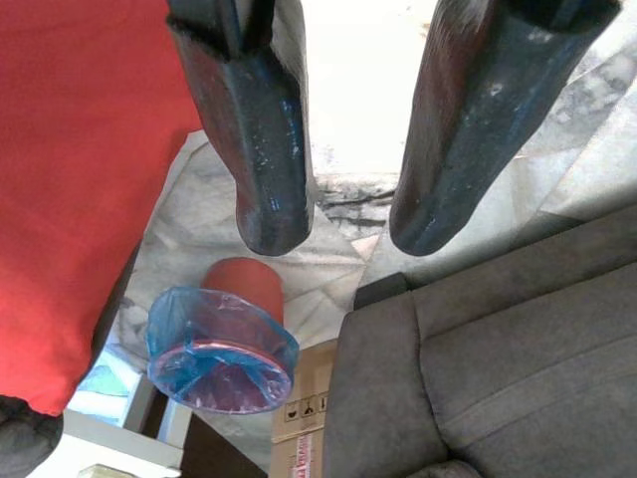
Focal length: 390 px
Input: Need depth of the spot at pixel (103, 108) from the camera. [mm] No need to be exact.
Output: 369 mm
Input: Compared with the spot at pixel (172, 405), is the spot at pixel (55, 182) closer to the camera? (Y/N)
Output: Y
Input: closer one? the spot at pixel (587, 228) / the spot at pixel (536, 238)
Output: the spot at pixel (587, 228)
